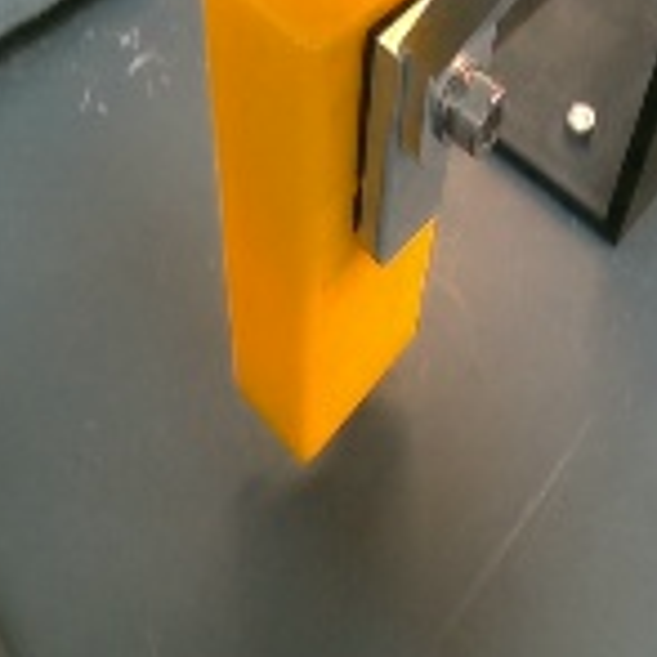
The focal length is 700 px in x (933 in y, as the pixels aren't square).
**Question:** Which is more close to camera, pixel 346,270 or pixel 198,543?
A: pixel 198,543
B: pixel 346,270
**Answer:** B: pixel 346,270

**Question:** Which one's further back, pixel 194,243 or pixel 525,462?
A: pixel 194,243
B: pixel 525,462
**Answer:** A: pixel 194,243

**Question:** I want to know how far pixel 189,33 is from the camera.
A: 458mm
B: 304mm
**Answer:** B: 304mm

